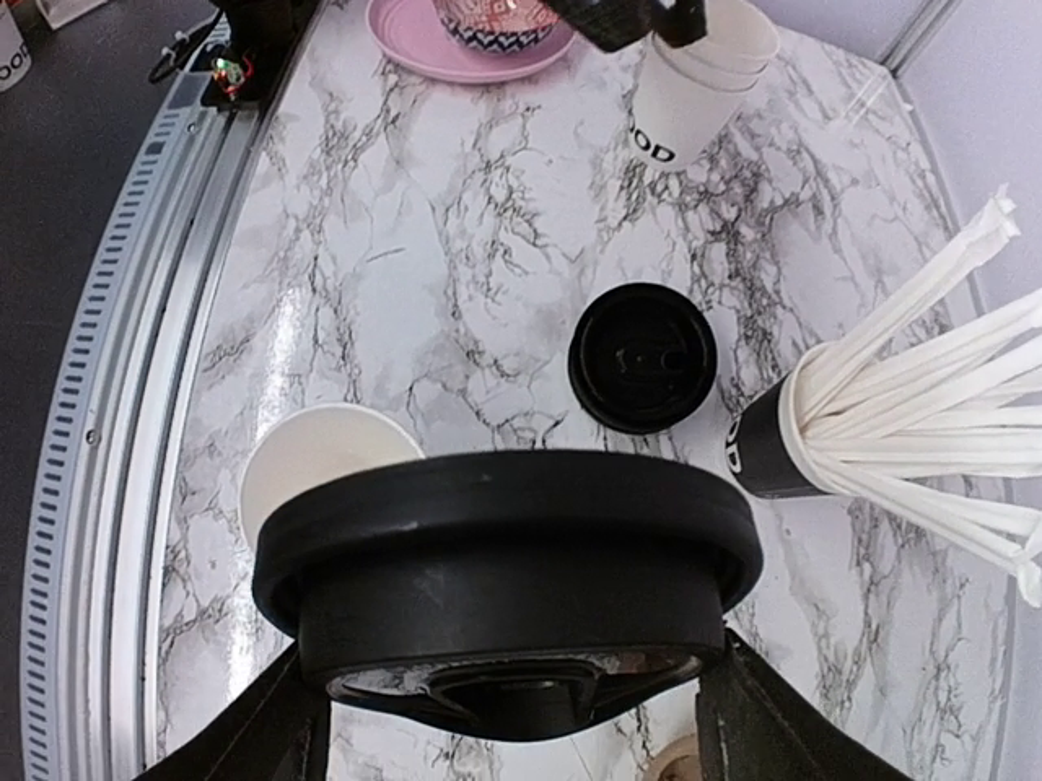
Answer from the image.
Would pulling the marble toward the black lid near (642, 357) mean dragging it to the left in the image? no
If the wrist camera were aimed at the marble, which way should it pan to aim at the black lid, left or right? right
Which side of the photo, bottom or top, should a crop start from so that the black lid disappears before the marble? bottom
